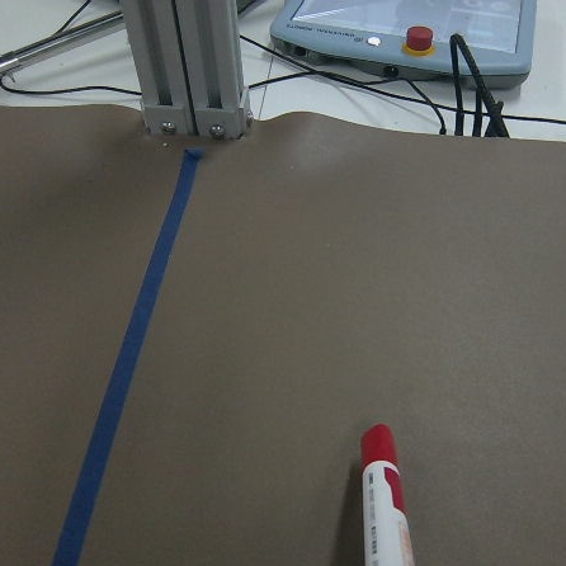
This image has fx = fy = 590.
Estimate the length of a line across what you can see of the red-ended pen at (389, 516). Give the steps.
Actual span ≈ 1.4 cm
Endpoints: (365, 520), (405, 515)
Span in the image = √((405 − 365)² + (520 − 515)²) = 40 px
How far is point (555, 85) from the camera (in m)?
0.69
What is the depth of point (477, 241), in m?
0.36
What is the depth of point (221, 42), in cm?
35.4
